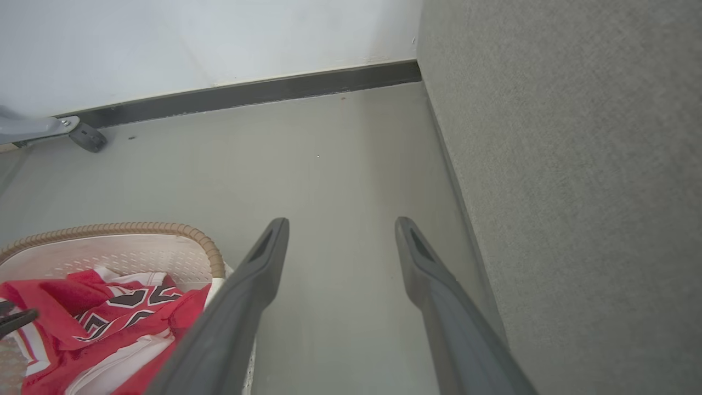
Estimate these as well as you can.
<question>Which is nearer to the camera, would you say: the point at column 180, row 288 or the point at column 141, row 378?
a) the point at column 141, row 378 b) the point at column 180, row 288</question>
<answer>a</answer>
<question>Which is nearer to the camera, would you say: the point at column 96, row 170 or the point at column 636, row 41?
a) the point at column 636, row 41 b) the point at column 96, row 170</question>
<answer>a</answer>
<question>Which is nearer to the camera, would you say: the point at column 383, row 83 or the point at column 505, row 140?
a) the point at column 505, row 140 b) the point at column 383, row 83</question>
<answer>a</answer>
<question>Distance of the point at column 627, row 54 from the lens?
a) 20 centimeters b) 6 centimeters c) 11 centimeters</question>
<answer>c</answer>
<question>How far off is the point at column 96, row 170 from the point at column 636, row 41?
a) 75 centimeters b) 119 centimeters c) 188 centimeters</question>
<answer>a</answer>
